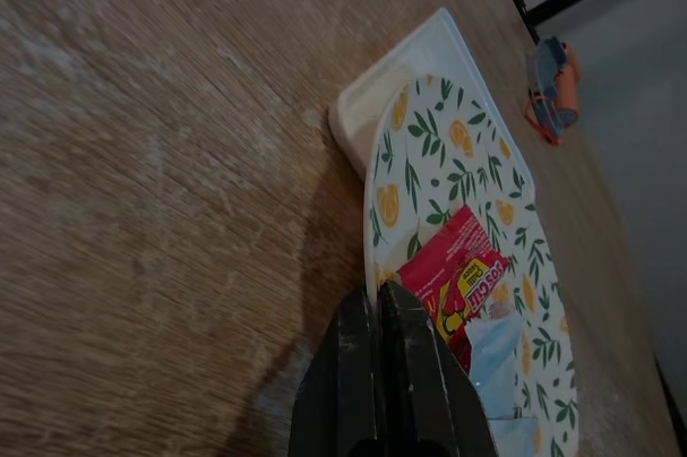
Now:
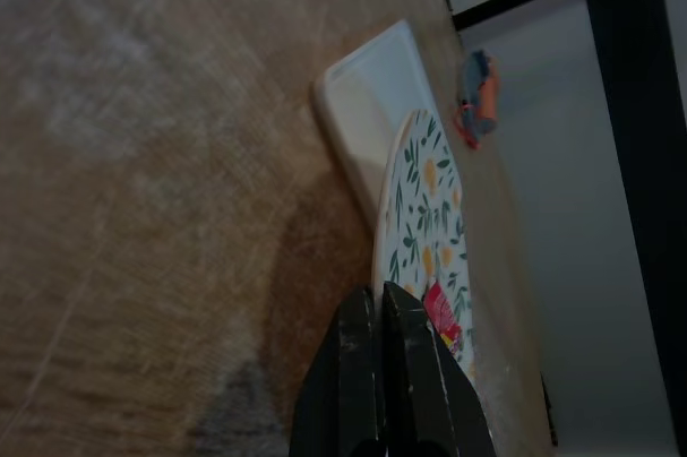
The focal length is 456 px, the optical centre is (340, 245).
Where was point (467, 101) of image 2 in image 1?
[541, 92]
